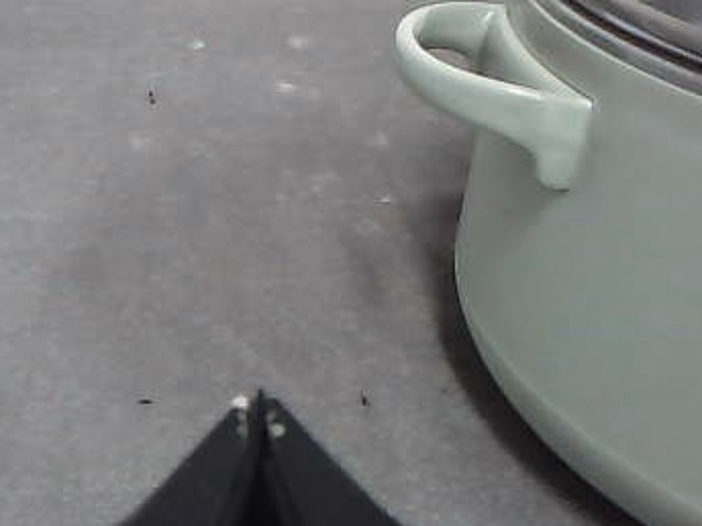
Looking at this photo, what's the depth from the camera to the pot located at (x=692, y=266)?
around 21.7 cm
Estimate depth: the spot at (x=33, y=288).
around 34.8 cm
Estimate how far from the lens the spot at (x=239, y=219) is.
around 40.0 cm
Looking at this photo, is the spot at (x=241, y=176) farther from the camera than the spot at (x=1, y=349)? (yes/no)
yes
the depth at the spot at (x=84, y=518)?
around 26.1 cm
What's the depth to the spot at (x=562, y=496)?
around 28.4 cm
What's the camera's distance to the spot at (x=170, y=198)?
around 41.1 cm
